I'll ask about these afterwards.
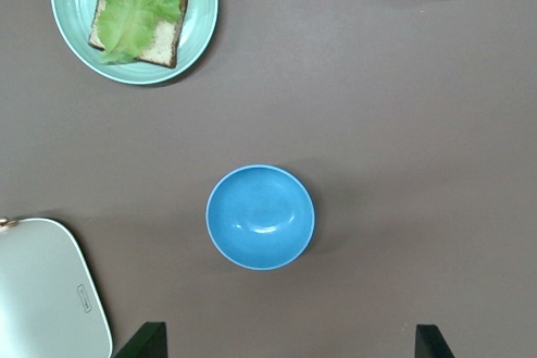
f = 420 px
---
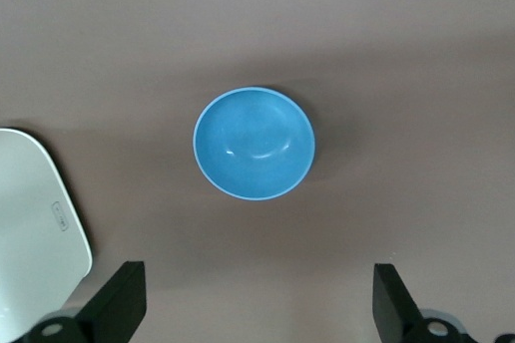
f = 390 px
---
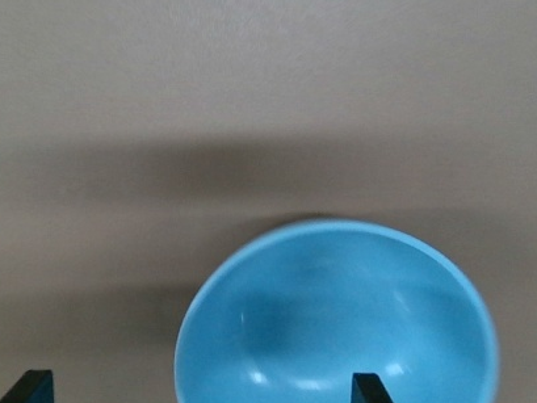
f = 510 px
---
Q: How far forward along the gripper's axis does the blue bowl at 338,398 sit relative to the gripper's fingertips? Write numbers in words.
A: nine centimetres
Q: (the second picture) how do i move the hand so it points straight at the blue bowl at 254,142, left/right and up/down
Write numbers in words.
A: three centimetres to the left and two centimetres up
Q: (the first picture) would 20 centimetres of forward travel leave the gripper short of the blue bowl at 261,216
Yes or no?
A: yes
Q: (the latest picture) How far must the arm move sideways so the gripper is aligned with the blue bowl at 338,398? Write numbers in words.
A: six centimetres to the right
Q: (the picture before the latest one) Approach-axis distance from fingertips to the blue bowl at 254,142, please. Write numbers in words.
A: thirty-one centimetres
